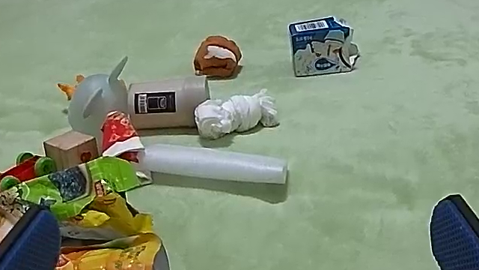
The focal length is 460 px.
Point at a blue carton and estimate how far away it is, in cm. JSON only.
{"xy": [319, 46], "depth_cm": 54.1}
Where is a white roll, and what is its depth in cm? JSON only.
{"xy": [215, 163], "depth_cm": 35.5}
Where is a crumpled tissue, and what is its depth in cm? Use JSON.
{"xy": [237, 114], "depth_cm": 42.6}
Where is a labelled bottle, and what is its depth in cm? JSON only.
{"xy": [165, 96], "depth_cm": 43.2}
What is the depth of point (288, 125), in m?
0.437
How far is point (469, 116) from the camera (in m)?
0.426
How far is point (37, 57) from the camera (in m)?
0.652
